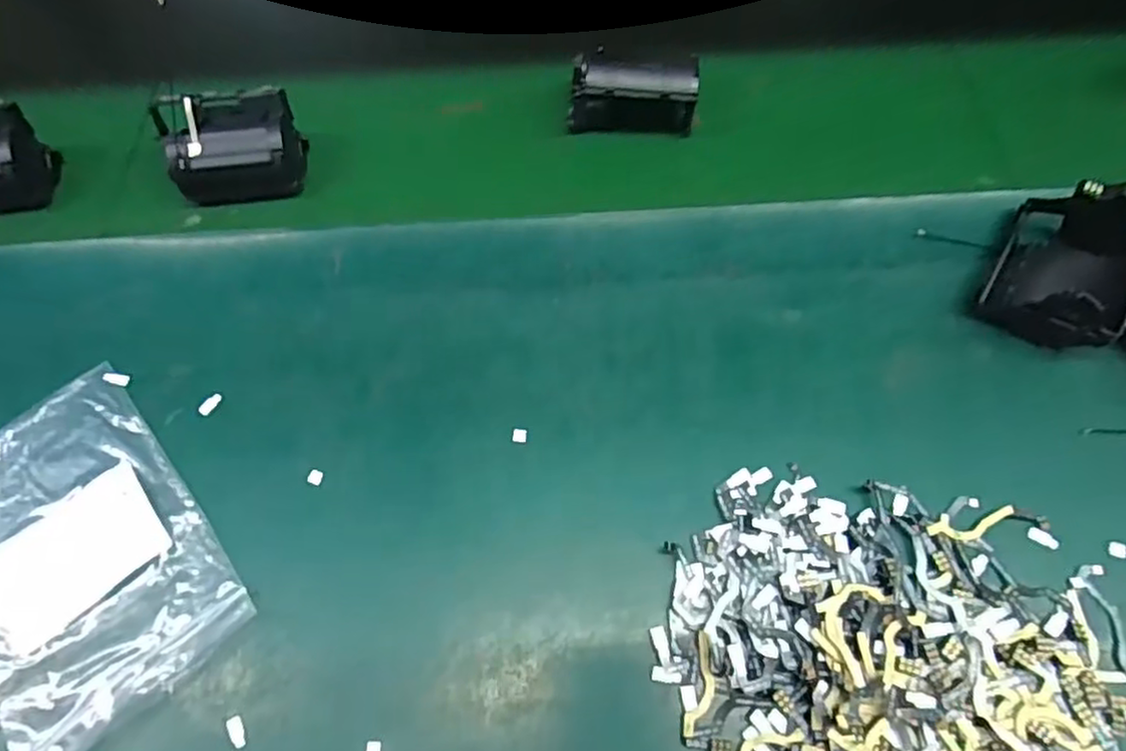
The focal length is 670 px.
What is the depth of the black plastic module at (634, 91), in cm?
37.5
